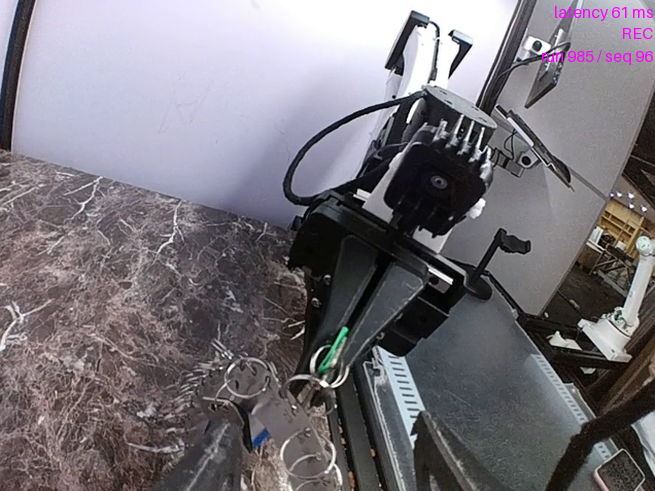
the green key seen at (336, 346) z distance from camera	15 centimeters
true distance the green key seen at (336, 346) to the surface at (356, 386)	27 centimeters
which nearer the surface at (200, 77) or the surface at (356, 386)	the surface at (356, 386)
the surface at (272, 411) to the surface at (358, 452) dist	22 centimeters
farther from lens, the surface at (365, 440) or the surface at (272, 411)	the surface at (365, 440)
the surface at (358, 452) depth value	30 centimeters
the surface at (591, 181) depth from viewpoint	105 centimeters
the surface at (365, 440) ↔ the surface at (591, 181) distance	128 centimeters
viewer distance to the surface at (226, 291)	44 centimeters
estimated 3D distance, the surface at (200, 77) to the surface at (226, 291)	43 centimeters
